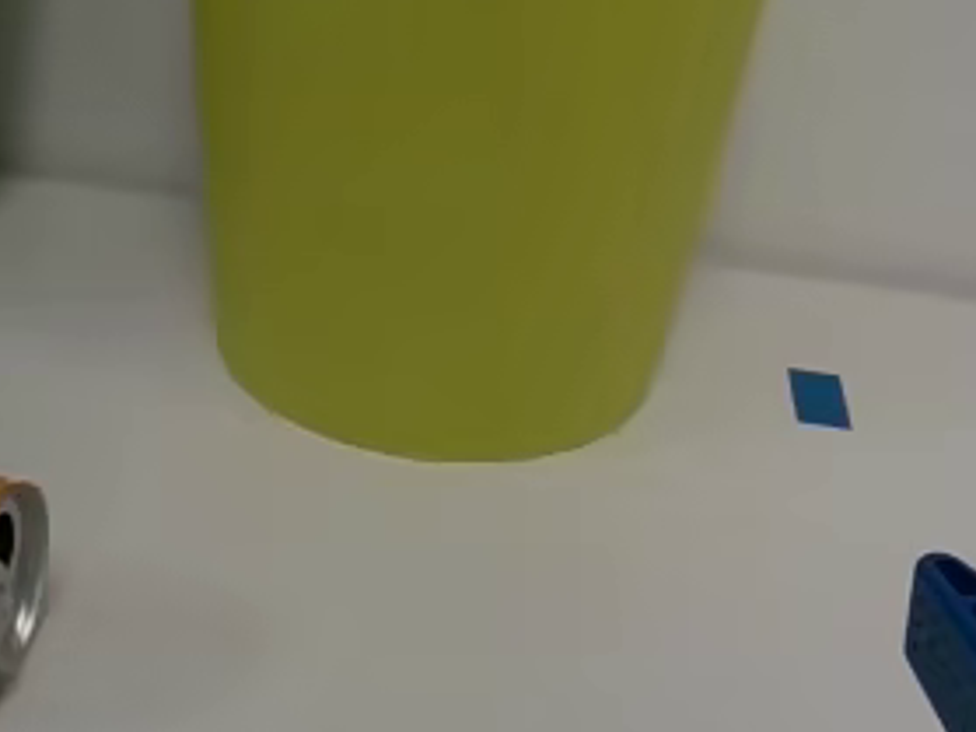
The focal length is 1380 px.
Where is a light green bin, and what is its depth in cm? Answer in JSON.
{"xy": [474, 47], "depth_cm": 36.9}
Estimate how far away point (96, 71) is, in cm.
58.0
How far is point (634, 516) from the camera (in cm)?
41.4
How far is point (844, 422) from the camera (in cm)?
47.7
